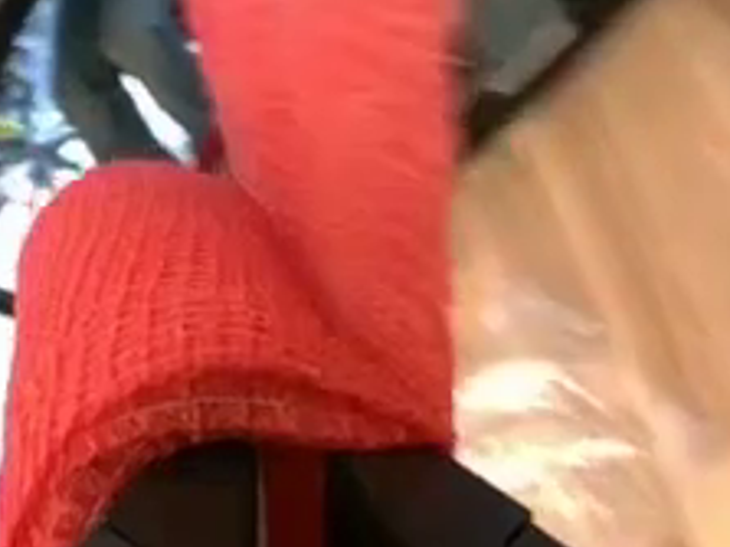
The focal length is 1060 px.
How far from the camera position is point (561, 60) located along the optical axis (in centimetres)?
56.9

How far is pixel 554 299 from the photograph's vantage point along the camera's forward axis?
0.524 metres

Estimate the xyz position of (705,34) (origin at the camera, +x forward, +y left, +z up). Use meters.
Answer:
(0.505, -0.148, 0.108)

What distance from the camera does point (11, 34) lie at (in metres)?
1.975

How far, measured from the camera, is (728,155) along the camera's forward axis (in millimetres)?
473

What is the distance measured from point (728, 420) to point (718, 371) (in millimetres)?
21

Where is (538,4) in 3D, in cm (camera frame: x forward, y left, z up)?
(56.4, -8.5, 13.8)

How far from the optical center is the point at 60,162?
11.574 ft

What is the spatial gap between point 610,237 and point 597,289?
0.025 metres

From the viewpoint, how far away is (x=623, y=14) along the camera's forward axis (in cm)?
55.0

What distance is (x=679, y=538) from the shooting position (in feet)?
1.417

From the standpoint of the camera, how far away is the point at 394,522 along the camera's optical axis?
2.98 inches

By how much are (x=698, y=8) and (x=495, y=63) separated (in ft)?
0.345

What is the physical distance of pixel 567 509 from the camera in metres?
0.476

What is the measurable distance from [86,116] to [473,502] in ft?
8.635

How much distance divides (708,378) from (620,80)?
163 millimetres

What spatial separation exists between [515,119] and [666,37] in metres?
0.093

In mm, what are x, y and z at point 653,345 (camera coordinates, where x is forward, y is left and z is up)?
(472, -117, -30)
